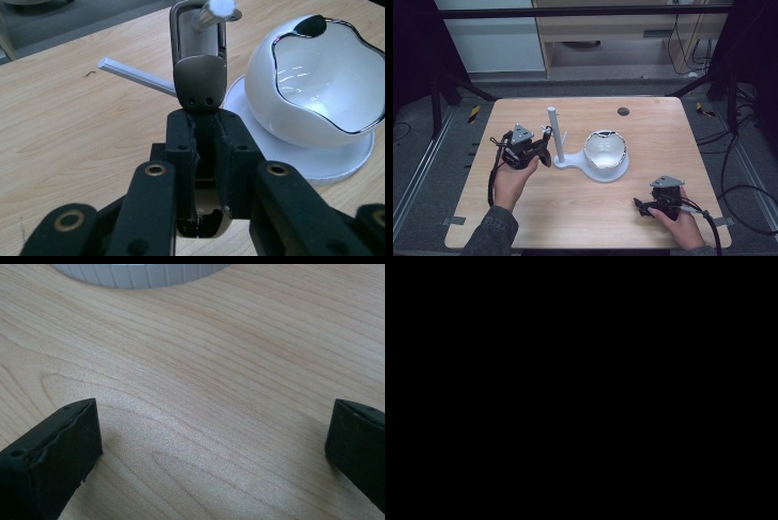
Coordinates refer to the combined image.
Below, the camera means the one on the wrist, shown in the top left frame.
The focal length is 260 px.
Seen from the camera, the white bowl located at (324, 85) lies at a depth of 11.6 in.
The real width of the white bowl located at (324, 85) is roughly 4.8 in.
The vector from the white bowl located at (324, 85) to the dark metal clip located at (198, 63) has a length of 9.9 in.
